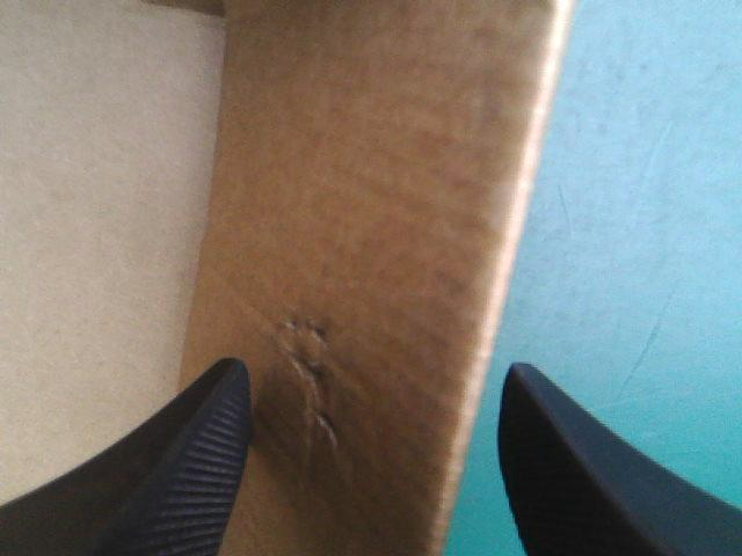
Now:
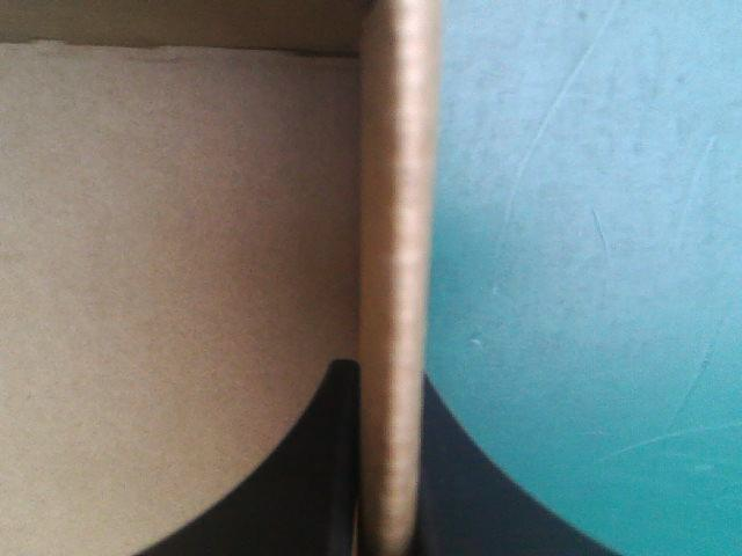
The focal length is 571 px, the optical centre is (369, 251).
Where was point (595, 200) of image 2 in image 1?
[562, 181]
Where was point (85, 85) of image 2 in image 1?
[111, 46]
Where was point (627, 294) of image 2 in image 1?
[587, 268]
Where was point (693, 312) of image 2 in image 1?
[646, 287]
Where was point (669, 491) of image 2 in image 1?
hidden
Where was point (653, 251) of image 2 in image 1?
[611, 230]
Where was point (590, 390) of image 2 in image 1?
[551, 355]
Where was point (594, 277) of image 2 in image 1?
[558, 250]
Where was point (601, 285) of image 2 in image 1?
[564, 258]
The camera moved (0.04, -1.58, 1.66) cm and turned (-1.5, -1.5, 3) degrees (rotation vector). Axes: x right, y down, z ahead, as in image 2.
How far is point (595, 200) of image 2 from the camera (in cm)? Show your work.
Match in image 1: (562, 181)
Lens distortion: small
With the camera's turn undone = (562, 181) rotated by (1.5, 1.5, -3) degrees = (575, 155)
Disparity in y = 155 - 200 = -45 px
Pixels from centre = 155 - 251 = -96 px
Depth = (focal length * move down - pixels from centre * move ahead) / disparity = (571 * (-1.58) - (-96) * 1.66) / (-45) = (-902.18 - (-159.36)) / (-45) = -742.82 / (-45) = 16.5 cm
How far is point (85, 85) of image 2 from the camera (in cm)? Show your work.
Match in image 1: (111, 46)
Lens distortion: small
With the camera's turn undone = (111, 46) rotated by (1.5, 1.5, -3) degrees = (116, 45)
Disparity in y = 45 - 85 = -40 px
Pixels from centre = 45 - 251 = -206 px
Depth = (focal length * move down - pixels from centre * move ahead) / disparity = (571 * (-1.58) - (-206) * 1.66) / (-40) = (-902.18 - (-341.96)) / (-40) = -560.22 / (-40) = 14.0 cm
